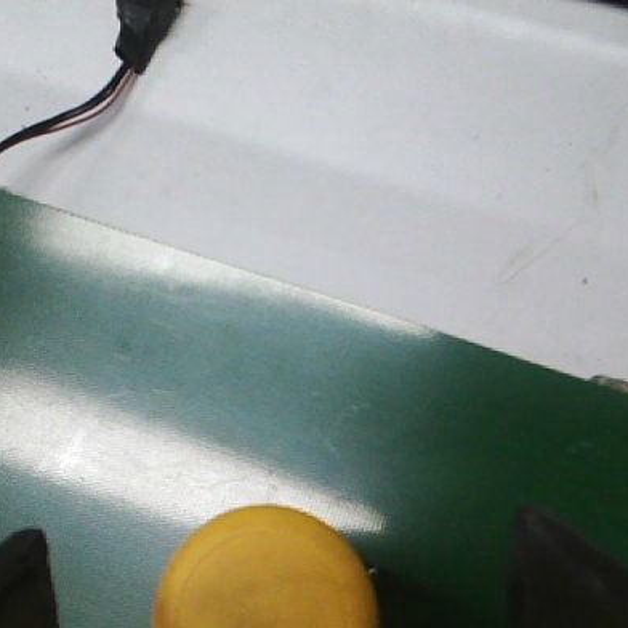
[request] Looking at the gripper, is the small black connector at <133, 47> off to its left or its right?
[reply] Left.
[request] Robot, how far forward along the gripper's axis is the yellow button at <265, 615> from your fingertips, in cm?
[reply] ~0.6 cm.
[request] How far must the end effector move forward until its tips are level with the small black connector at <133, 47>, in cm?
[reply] ~24.8 cm.
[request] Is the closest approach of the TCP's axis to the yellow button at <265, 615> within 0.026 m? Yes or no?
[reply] Yes.
